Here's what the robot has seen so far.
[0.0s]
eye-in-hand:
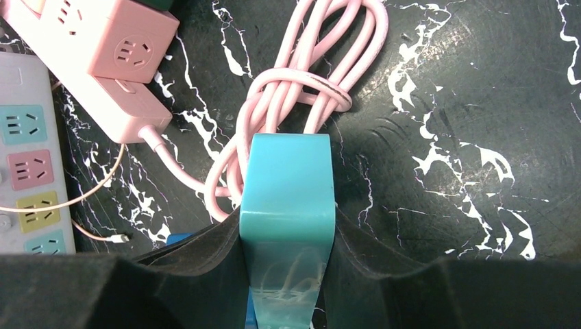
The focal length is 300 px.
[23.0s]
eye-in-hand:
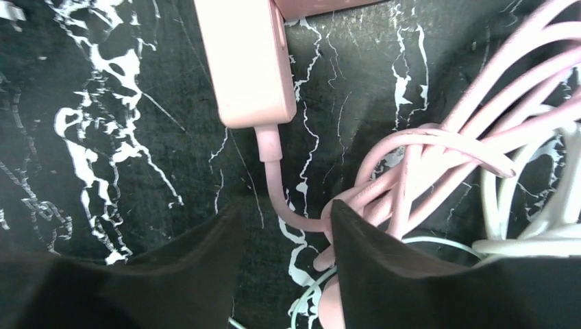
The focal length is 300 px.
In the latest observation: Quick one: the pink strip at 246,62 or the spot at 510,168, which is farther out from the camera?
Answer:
spot at 510,168
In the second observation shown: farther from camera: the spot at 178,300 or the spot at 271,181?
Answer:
spot at 271,181
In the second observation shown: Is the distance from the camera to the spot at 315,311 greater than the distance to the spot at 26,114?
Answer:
yep
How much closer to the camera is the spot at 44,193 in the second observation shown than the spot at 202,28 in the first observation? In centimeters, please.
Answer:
3.5
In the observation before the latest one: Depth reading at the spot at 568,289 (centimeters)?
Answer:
3.2
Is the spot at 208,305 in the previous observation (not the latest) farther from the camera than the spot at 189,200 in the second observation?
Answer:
nope
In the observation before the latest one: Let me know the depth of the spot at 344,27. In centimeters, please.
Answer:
19.0
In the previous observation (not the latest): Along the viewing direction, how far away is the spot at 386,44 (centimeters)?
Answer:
19.2
